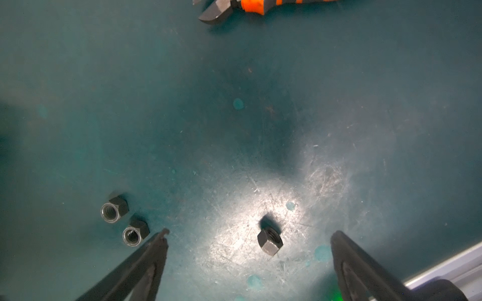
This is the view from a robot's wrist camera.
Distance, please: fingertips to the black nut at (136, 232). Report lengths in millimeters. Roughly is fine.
153
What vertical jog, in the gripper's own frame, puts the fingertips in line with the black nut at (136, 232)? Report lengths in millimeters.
down 72
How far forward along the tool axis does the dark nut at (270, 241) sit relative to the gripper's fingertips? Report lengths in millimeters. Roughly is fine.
34
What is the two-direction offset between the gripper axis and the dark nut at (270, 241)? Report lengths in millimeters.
right 20, down 48
